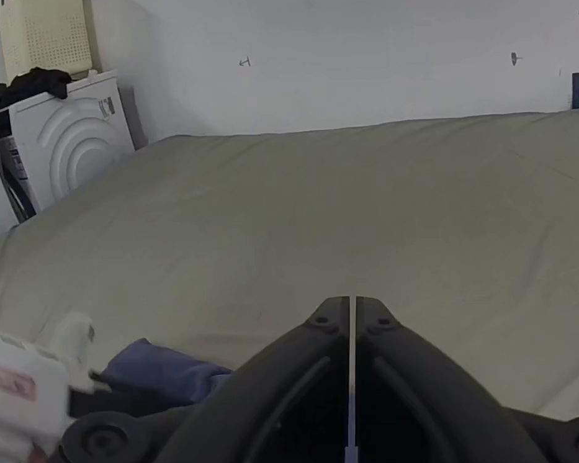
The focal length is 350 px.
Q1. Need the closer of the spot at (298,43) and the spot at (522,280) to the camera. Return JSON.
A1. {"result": "spot at (522,280)"}

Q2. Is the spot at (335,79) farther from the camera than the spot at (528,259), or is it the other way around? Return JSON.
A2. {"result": "spot at (335,79)"}

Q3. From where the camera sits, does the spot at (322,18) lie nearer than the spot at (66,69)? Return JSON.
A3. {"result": true}

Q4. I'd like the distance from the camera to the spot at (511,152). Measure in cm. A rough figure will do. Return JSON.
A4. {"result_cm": 69}

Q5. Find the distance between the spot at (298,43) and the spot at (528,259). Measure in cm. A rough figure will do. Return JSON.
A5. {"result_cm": 104}

